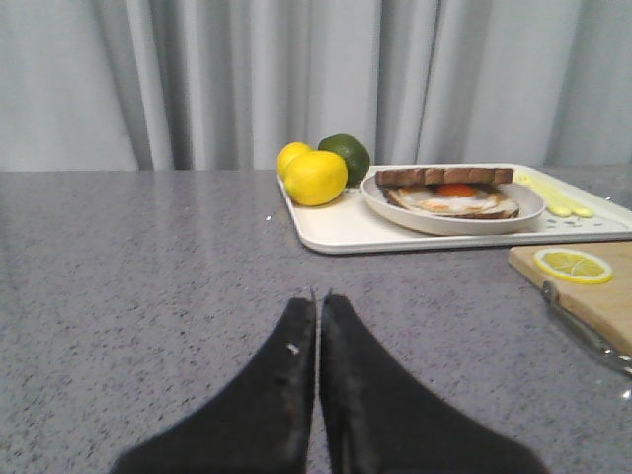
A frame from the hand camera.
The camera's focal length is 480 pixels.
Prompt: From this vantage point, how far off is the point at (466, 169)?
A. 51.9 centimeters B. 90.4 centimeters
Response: A

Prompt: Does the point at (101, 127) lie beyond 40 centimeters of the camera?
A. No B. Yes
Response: B

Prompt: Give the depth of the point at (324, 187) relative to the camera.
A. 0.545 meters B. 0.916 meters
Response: A

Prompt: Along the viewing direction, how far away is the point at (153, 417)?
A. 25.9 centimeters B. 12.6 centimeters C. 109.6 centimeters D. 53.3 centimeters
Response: A

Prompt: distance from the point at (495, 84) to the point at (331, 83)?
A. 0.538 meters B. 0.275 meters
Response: B

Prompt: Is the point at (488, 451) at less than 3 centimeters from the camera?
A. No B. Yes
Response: A

